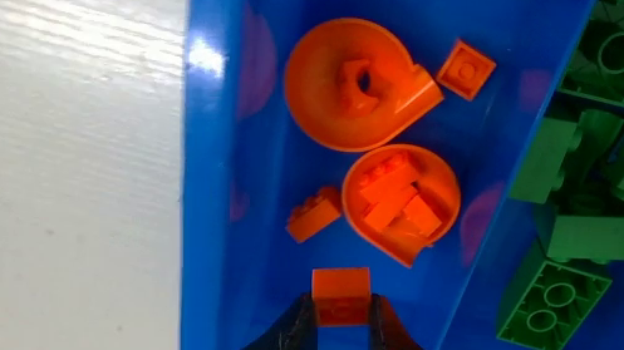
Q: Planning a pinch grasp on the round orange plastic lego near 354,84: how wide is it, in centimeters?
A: 4.7 centimeters
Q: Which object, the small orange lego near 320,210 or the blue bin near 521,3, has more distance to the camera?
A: The small orange lego, by depth.
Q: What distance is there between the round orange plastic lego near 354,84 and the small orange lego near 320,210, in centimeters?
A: Straight line: 5.7 centimeters.
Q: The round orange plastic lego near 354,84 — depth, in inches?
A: I'd estimate 6.9 inches.
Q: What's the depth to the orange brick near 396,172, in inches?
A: It's roughly 7.6 inches from the lens.
